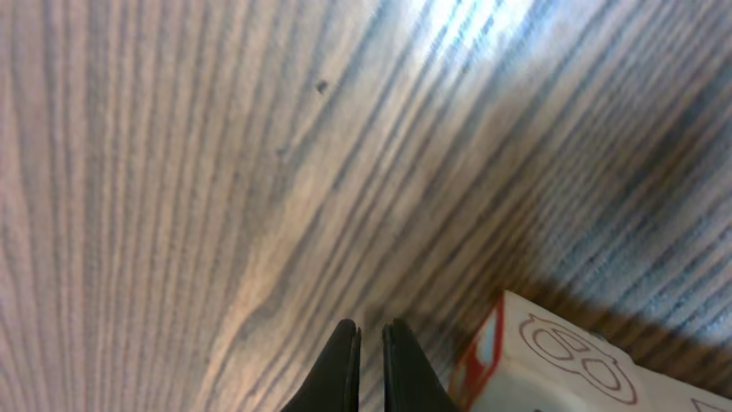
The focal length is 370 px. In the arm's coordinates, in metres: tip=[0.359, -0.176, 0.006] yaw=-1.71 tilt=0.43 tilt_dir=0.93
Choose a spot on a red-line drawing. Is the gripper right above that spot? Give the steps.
Red-line drawing: at (565, 341)
Going straight down, the gripper lands at: (379, 316)
Offset right in the image ≈ 0.045 m
Offset up in the image ≈ 0.012 m (measured parallel to the ground, though from here the point appears below the landing spot)
Image right, in the arm's axes = (cos(yaw), sin(yaw)) = (cos(-1.71), sin(-1.71)) = (-0.139, -0.990)
Image up, in the arm's axes = (-sin(yaw), cos(yaw)) = (0.990, -0.139)
Move = offset right · image right + offset up · image up = 0.045 · (-0.139, -0.990) + 0.012 · (0.990, -0.139) = (0.006, -0.046) m
New position = tip + move = (0.359, -0.176) + (0.006, -0.046) = (0.365, -0.222) m
Length of the move = √(0.006² + (-0.046)²) = 0.046 m
Lined up (within 0.02 m)? 0.046 ≥ 0.02, so no
